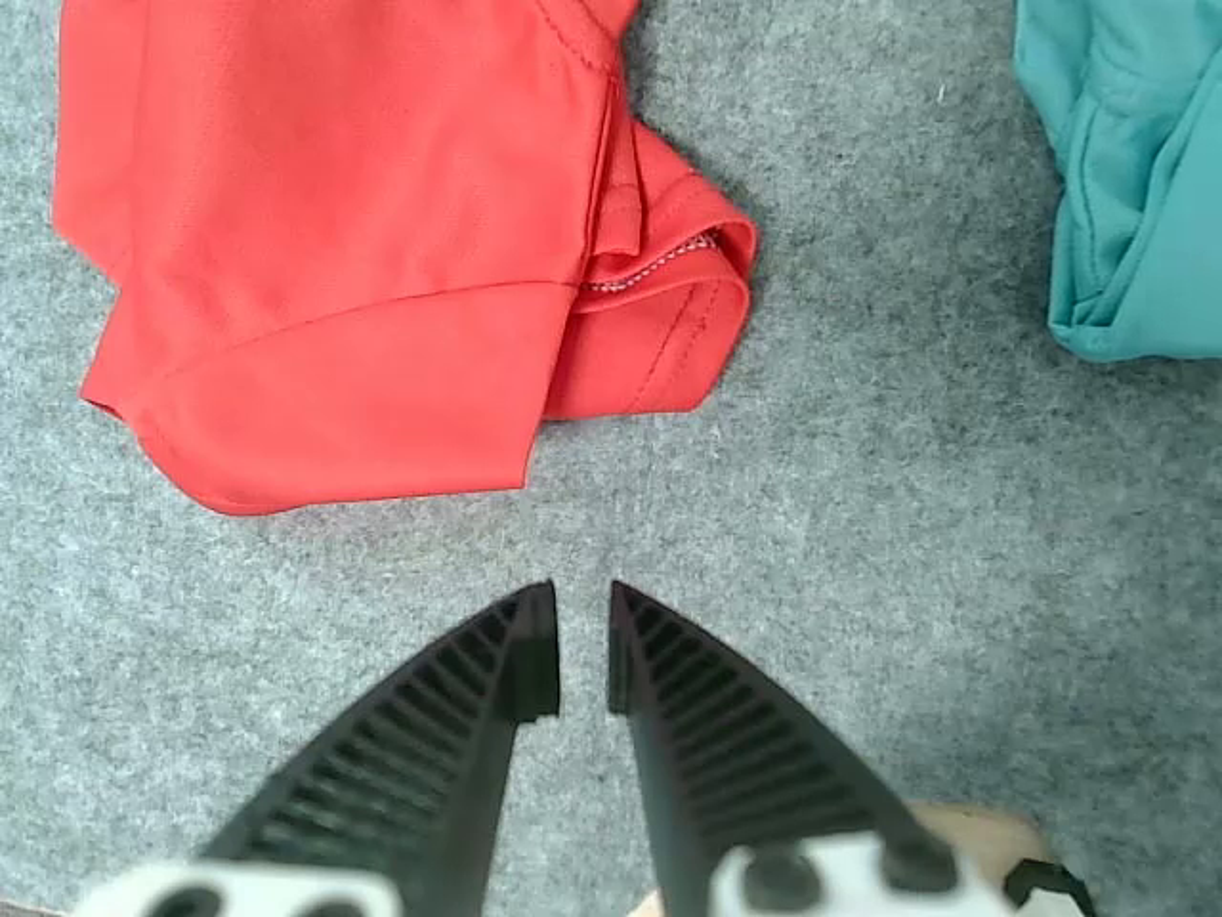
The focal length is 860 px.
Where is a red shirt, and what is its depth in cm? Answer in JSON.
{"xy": [365, 251], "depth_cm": 23.1}
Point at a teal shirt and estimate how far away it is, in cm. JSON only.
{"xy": [1127, 172], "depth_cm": 20.6}
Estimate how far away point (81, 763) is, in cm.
28.3
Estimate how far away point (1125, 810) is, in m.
0.232
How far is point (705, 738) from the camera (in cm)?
9.7
